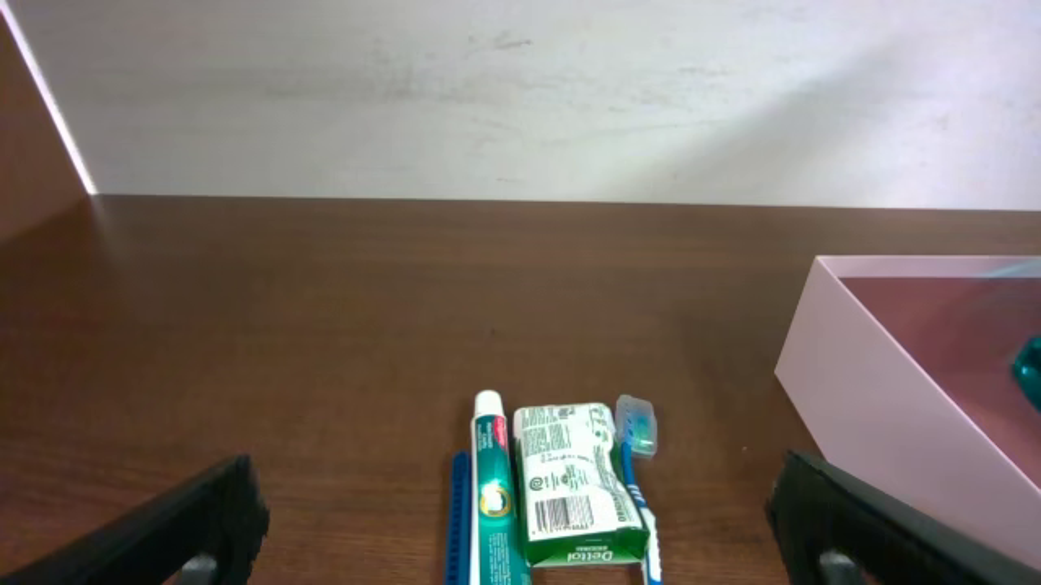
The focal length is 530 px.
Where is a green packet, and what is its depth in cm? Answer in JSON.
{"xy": [583, 528], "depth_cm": 23.4}
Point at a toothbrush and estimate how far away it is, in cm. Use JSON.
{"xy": [635, 411], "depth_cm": 32.0}
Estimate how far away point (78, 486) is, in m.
0.287
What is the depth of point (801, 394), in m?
0.335
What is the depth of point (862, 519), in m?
0.071
